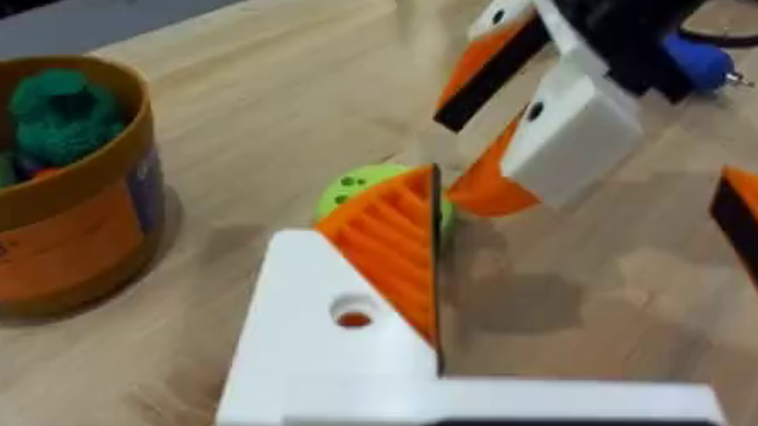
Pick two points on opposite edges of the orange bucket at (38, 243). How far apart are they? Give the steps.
True size ≈ 15.4 cm
Edges: (27, 60), (27, 314)
Size in the image = 314 − 60 = 254 px
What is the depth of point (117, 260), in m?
0.347
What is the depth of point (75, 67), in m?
0.378
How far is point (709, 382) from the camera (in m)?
0.332
